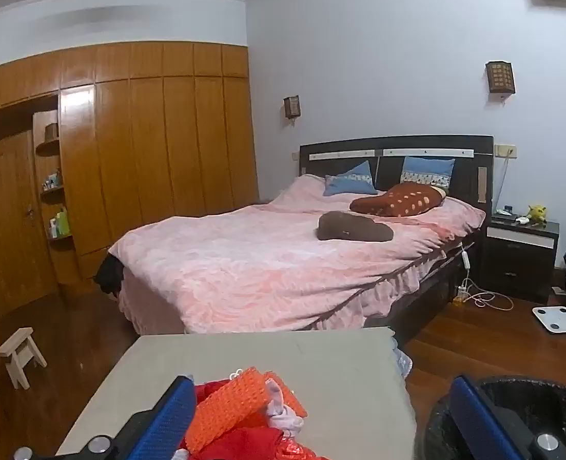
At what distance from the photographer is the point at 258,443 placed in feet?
0.944

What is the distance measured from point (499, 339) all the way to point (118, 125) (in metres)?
3.550

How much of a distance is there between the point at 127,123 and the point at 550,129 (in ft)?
11.885

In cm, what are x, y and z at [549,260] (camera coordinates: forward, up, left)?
(134.9, -10.3, -154.0)

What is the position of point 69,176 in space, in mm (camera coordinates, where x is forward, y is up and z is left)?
(2519, 610, 2078)

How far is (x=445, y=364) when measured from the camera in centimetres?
111.2

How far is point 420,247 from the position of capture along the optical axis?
1313 mm

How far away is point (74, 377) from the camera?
53.12 inches

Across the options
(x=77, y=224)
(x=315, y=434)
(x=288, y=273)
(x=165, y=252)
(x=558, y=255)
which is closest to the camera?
(x=315, y=434)

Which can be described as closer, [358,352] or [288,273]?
[358,352]

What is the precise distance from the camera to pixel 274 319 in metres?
0.831

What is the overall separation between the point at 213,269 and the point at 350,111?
7.569ft

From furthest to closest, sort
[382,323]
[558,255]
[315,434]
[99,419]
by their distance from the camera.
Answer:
[558,255] > [382,323] > [99,419] > [315,434]

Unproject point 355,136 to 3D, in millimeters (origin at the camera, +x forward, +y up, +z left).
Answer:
(2746, 873, -637)

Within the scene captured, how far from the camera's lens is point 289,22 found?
306.5 centimetres

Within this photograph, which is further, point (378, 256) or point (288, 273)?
point (378, 256)

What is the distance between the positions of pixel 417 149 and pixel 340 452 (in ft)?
7.759

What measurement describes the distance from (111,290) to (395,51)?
2809mm

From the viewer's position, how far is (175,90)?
313.0 centimetres

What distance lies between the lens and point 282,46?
3.221m

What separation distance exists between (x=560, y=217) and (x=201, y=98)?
3.610m

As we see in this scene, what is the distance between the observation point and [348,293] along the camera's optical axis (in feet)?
3.310

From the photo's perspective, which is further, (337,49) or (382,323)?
(337,49)
